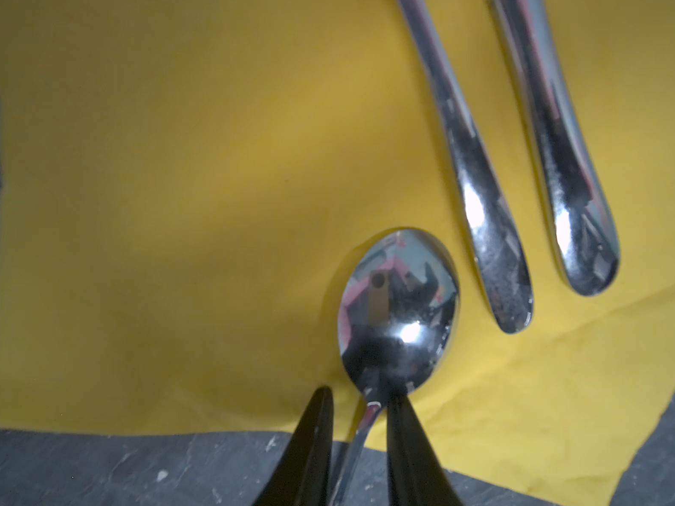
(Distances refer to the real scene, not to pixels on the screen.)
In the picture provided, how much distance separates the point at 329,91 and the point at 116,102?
4.8 cm

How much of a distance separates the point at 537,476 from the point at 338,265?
110 millimetres

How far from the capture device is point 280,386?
0.306ft

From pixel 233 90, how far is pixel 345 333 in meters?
0.064

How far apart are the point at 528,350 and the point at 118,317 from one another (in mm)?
124

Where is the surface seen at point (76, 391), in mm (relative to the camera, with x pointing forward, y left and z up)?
(93, 78, -38)

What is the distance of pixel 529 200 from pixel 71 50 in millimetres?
113

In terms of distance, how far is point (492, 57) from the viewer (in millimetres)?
63

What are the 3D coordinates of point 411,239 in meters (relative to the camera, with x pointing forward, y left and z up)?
(0.076, -0.020, 0.004)

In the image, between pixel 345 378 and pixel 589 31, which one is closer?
pixel 589 31

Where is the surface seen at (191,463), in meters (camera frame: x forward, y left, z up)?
(0.107, 0.051, -0.069)

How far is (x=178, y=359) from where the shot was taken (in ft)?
0.292

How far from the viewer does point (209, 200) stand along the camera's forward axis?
74mm

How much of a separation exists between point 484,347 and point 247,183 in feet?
0.276

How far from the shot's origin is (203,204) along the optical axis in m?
0.075

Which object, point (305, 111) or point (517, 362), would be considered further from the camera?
point (517, 362)

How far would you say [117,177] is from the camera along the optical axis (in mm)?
73

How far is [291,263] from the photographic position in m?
0.079

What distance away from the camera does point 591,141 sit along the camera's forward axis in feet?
0.229

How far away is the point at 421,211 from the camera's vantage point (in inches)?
2.94

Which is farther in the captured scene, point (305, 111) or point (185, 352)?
point (185, 352)
